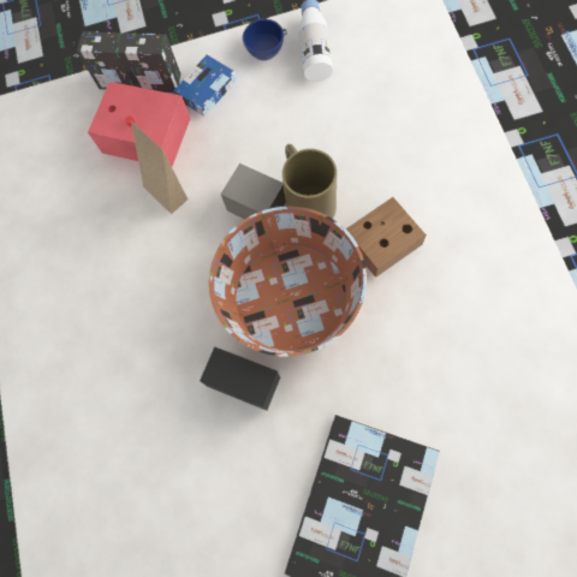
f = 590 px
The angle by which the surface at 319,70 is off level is 90 deg.
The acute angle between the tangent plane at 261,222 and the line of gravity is 14 deg.
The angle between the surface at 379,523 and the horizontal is 0 deg.
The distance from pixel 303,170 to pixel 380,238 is 14 centimetres.
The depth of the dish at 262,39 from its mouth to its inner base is 2 centimetres.
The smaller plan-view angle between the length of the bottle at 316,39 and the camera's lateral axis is 85 deg.
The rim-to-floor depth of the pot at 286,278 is 8 centimetres.
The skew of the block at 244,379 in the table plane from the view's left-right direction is 22 deg.
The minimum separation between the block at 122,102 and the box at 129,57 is 3 centimetres.
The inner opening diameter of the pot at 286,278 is 19 centimetres.
